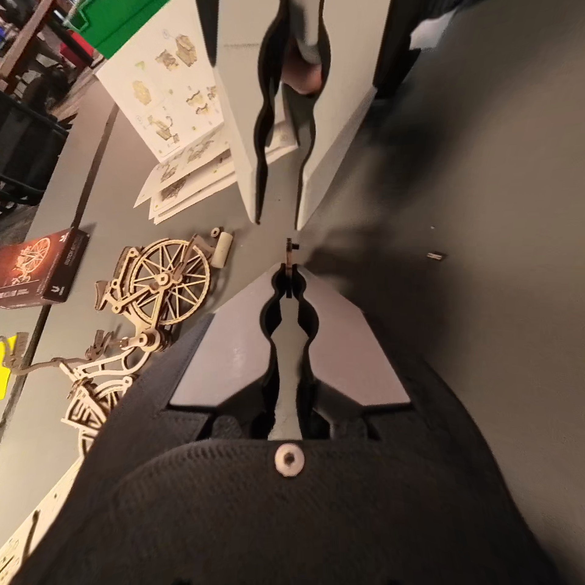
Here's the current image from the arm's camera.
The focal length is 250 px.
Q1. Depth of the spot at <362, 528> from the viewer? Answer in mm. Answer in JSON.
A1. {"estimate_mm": 42}

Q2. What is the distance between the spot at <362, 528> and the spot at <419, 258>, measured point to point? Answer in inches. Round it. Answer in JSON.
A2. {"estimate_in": 5}

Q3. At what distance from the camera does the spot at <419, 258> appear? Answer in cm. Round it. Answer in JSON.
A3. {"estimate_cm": 13}

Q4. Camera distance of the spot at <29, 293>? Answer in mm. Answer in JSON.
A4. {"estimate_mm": 286}

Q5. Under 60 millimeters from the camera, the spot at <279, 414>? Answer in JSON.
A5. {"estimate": false}

